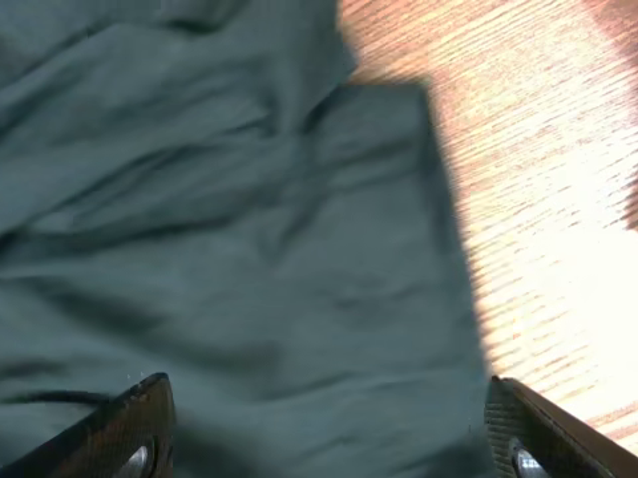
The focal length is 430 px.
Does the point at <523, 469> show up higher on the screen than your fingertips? No.
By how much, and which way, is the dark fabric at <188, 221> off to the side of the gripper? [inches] Estimate: 3.1 inches to the left.
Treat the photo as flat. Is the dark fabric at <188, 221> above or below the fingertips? The dark fabric at <188, 221> appears above the fingertips in the photo.
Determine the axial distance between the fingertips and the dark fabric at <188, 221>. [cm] Close to 13.1 centimeters.
